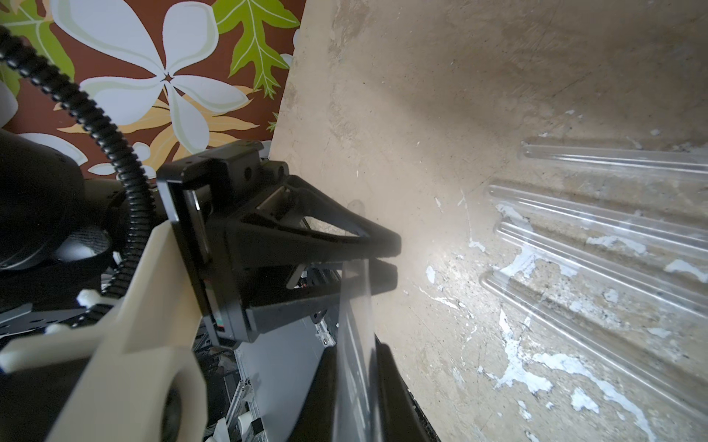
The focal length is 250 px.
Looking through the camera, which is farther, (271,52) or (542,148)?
(271,52)

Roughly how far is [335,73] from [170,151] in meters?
0.389

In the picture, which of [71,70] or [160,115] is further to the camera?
[160,115]

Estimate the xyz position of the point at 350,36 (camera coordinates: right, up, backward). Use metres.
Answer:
(-0.002, 0.246, -0.355)

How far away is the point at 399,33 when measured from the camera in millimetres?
293

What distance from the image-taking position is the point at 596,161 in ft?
0.566

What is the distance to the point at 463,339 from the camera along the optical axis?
0.819 feet

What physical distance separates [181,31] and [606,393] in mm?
673

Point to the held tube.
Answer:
(354, 306)

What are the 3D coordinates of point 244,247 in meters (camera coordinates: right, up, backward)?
(-0.049, -0.012, -0.113)

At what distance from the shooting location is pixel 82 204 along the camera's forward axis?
124mm

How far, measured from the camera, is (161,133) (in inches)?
19.45

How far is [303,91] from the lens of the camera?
17.98 inches

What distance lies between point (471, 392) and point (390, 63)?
0.352m

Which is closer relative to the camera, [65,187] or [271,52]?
[65,187]

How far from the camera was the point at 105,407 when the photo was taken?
0.186 feet

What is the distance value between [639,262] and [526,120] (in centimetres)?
11.8

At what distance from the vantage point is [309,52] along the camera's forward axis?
0.438 meters
